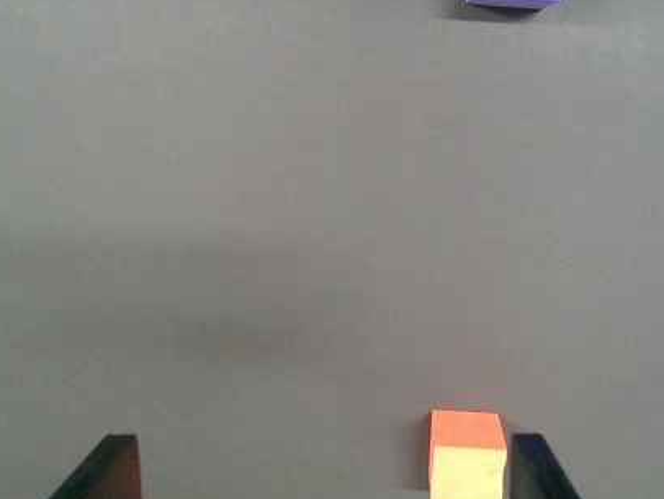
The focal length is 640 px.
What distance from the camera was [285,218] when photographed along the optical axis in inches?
21.82

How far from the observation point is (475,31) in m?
0.50

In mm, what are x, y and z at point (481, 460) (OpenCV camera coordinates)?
(124, 175, 525)

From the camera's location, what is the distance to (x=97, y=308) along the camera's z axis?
1.962 ft

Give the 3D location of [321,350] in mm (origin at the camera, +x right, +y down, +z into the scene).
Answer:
(-9, 92, 581)

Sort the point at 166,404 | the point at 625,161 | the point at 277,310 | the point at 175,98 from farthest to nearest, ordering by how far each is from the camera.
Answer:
the point at 166,404 > the point at 277,310 > the point at 175,98 > the point at 625,161

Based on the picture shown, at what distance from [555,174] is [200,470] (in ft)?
1.42

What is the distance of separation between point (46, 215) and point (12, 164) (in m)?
0.05

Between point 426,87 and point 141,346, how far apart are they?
35.1 cm

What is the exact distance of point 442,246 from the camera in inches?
21.38

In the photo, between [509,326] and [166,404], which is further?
[166,404]

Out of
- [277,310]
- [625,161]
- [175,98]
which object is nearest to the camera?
[625,161]

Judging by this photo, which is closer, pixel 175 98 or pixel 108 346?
pixel 175 98

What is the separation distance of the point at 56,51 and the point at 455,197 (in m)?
0.36

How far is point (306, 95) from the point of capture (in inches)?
20.70

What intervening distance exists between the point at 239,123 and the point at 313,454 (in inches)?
12.42

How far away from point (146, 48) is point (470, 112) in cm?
27.6

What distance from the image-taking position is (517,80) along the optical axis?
1.648ft

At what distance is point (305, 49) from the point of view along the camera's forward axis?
517mm

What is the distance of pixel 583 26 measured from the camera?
48.6cm

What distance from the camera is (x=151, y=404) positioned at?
616mm

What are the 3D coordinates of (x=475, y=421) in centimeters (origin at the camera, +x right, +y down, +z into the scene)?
(12.8, 15.3, 56.3)
